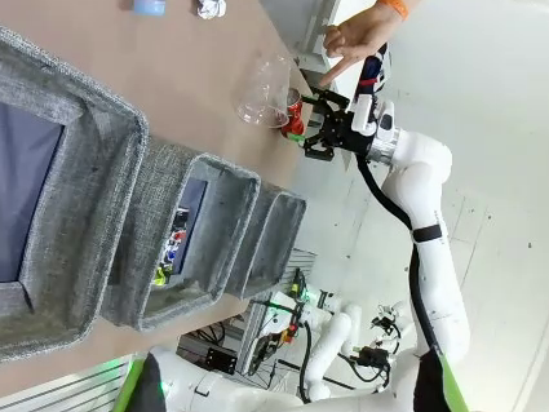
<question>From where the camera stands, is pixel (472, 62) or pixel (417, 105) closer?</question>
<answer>pixel (472, 62)</answer>
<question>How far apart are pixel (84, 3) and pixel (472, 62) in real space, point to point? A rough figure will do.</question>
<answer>2.9 metres</answer>
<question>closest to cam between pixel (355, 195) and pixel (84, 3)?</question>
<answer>pixel (84, 3)</answer>
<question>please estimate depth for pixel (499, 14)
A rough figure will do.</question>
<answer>2.1 metres</answer>
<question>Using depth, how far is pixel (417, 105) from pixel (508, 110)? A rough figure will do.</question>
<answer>0.8 metres</answer>
